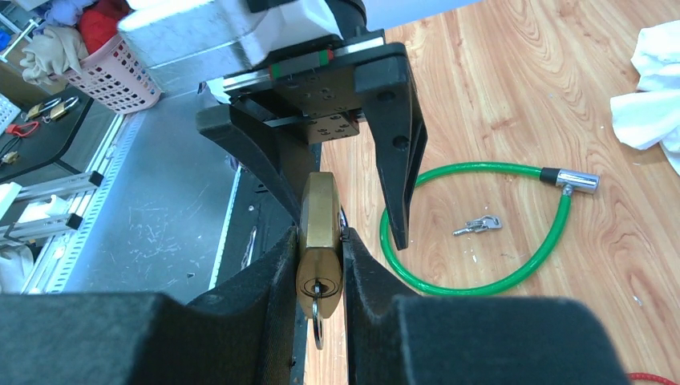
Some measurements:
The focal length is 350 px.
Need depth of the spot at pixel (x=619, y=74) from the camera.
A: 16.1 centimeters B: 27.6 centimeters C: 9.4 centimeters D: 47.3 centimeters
D: 47.3 centimeters

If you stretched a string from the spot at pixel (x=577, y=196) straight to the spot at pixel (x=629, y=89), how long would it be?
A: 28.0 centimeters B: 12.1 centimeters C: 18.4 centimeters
C: 18.4 centimeters

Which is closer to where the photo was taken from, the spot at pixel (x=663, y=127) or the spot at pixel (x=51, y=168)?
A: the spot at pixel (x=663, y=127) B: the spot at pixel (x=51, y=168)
A: the spot at pixel (x=663, y=127)

